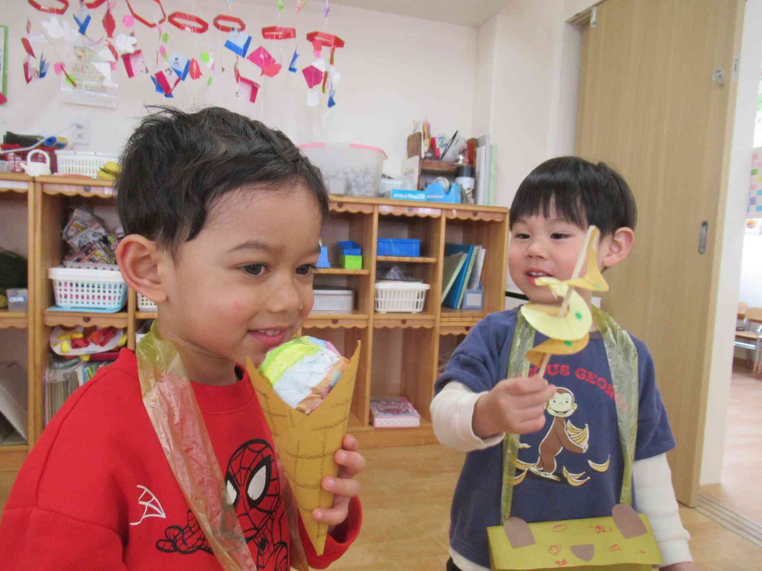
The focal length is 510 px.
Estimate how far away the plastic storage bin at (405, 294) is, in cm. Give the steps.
Edges: (374, 287), (429, 288)
Physical size ≈ 28.0 cm
Size in the image = √((429 - 374)² + (288 - 287)²) = 55 px
Distance = focal length × physical size / size in the image = 510 × 28.0 / 55 = 259.6 cm
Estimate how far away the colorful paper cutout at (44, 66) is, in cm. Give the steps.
Edges: (43, 53), (40, 78)
Physical size ≈ 11.5 cm
Size in the image = √((43 - 40)² + (78 - 53)²) = 25 px
Distance = focal length × physical size / size in the image = 510 × 11.5 / 25 = 234.6 cm
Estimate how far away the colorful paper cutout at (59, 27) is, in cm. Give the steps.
Edges: (40, 23), (77, 36)
Physical size ≈ 16.5 cm
Size in the image = √((77 - 40)² + (36 - 23)²) = 39 px
Distance = focal length × physical size / size in the image = 510 × 16.5 / 39 = 215.8 cm
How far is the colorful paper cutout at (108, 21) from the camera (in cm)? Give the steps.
Edges: (108, 8), (111, 37)
Physical size ≈ 12.7 cm
Size in the image = √((111 - 108)² + (37 - 8)²) = 29 px
Distance = focal length × physical size / size in the image = 510 × 12.7 / 29 = 223.3 cm
